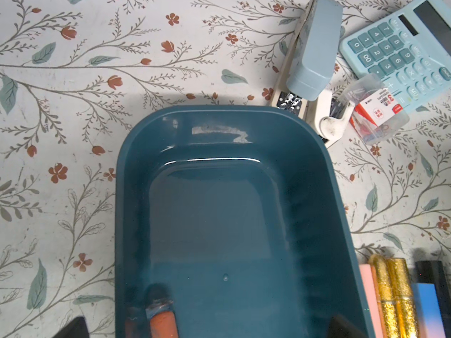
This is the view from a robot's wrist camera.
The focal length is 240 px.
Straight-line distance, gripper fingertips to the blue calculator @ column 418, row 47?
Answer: 16.5 in
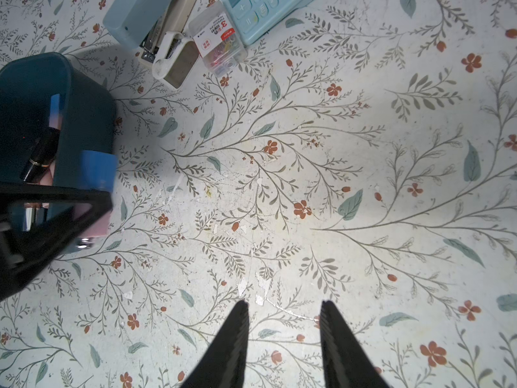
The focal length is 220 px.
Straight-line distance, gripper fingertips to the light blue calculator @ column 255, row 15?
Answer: 11.6 in
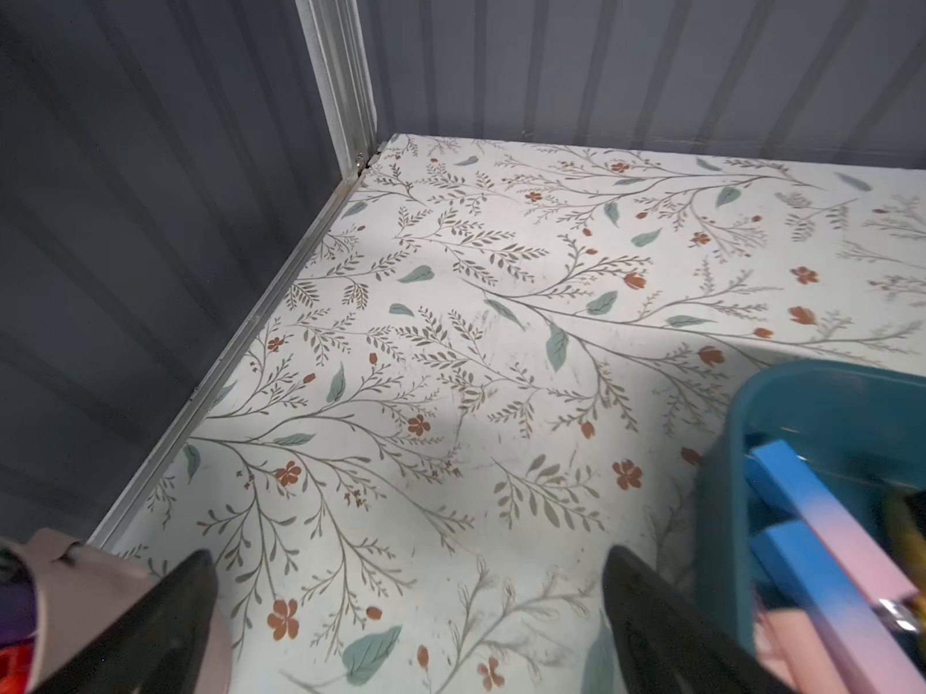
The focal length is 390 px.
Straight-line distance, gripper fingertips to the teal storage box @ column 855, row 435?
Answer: 10.1 in
